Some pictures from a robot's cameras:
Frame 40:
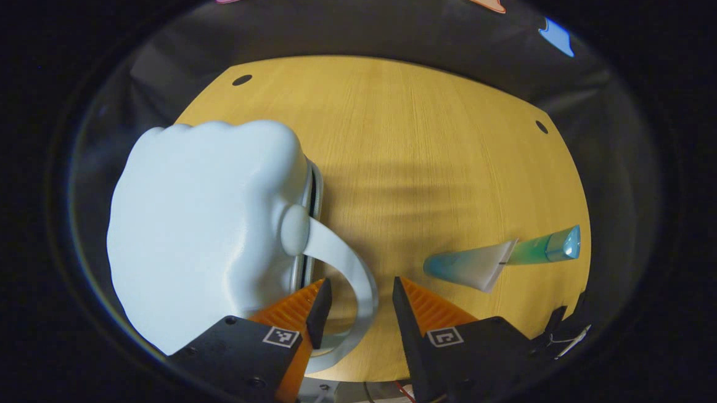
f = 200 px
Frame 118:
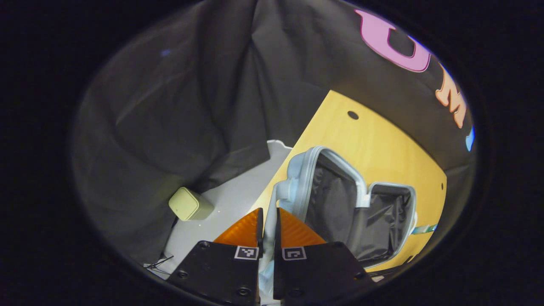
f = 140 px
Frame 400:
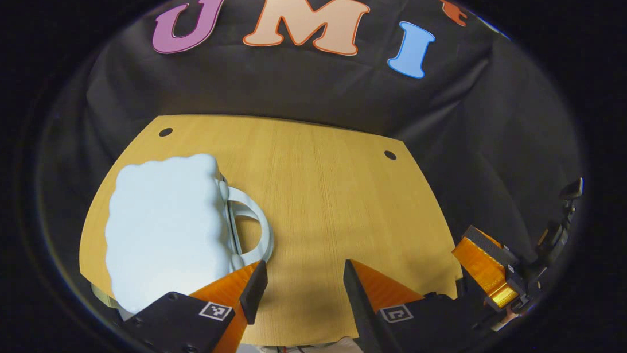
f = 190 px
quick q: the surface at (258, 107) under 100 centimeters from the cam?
yes
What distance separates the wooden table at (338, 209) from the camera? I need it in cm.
42.8 centimeters
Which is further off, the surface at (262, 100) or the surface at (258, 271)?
the surface at (262, 100)
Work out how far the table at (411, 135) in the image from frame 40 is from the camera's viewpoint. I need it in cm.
32.1 centimeters
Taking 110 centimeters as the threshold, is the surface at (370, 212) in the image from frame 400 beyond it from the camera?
no
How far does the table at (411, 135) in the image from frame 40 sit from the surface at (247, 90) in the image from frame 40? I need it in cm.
40.3 centimeters
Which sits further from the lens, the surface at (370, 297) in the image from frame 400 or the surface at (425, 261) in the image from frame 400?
the surface at (425, 261) in the image from frame 400
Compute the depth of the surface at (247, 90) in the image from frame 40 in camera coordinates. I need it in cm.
35.1 centimeters
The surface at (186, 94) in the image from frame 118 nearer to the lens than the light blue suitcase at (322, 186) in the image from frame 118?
no
